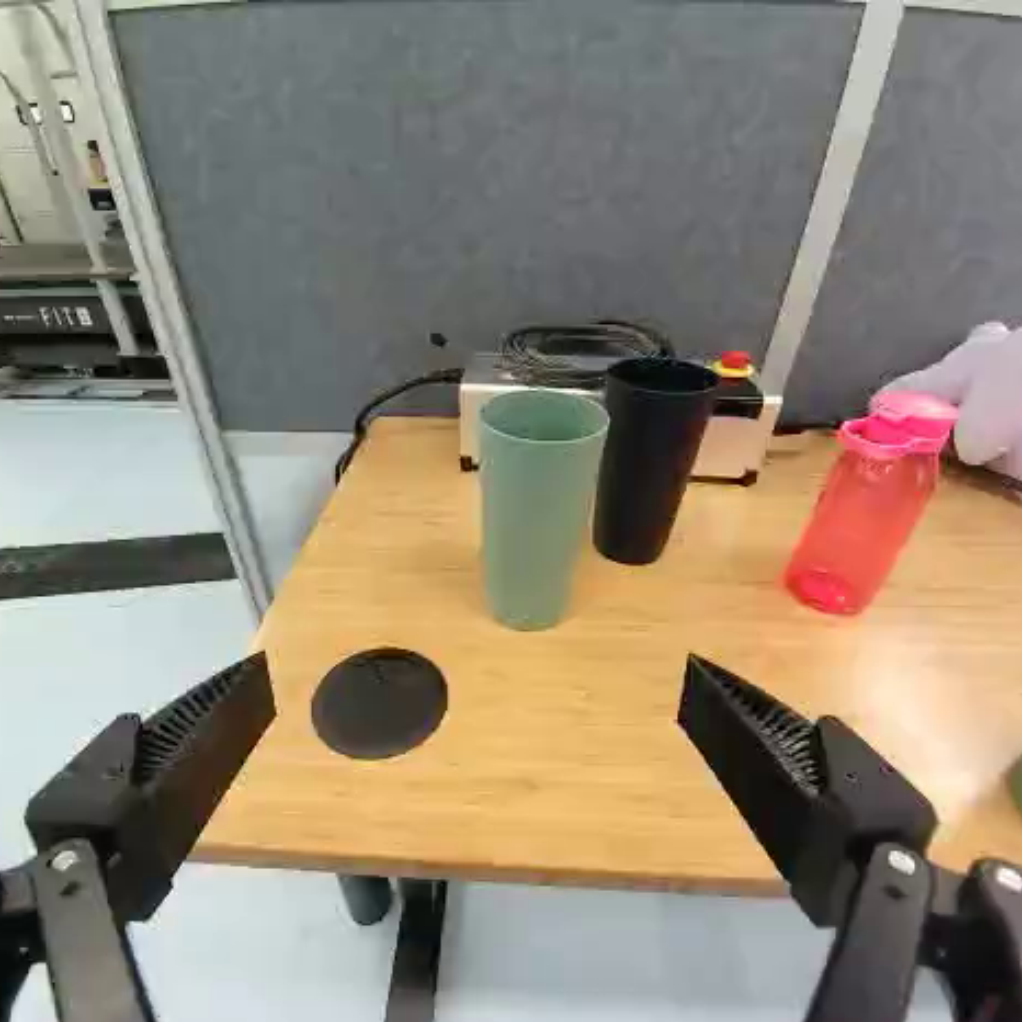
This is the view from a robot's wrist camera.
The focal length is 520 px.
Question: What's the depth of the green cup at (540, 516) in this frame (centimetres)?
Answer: 34.6

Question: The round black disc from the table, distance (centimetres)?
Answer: 14.9

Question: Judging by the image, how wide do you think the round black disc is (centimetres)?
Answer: 9.4

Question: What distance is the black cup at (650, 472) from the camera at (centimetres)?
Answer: 42.4

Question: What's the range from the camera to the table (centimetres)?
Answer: 34.4

